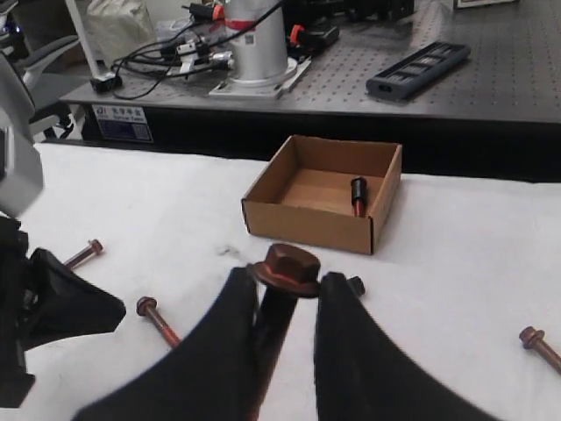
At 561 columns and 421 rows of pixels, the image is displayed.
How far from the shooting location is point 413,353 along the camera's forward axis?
1.164 feet

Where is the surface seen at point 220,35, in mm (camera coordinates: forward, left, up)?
(821, 125, 297)

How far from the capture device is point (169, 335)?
399 millimetres

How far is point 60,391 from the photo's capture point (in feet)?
1.233

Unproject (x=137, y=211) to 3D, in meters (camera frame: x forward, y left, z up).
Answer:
(0.594, 0.206, -0.029)

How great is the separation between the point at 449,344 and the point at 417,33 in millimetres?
673

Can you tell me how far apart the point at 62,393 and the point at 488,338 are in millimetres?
366

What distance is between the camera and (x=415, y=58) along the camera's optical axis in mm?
686

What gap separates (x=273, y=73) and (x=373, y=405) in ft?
2.305

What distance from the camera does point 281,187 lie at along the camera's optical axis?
570 millimetres

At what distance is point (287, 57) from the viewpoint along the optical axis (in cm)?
75.1

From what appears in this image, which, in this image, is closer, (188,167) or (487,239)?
(487,239)

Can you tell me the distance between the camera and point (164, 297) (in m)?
0.450

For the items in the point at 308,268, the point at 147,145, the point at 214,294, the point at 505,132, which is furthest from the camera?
the point at 147,145

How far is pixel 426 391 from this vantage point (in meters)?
0.069

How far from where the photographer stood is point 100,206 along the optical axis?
24.48 inches

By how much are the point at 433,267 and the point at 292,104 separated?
1.134 ft

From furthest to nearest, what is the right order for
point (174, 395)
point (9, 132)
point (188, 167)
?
point (188, 167), point (9, 132), point (174, 395)

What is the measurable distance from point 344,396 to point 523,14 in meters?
0.986

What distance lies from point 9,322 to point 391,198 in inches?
15.56

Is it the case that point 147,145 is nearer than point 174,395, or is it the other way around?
point 174,395

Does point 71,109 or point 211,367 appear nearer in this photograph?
point 211,367

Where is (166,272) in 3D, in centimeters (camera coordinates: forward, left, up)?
(48.4, 13.5, -9.2)
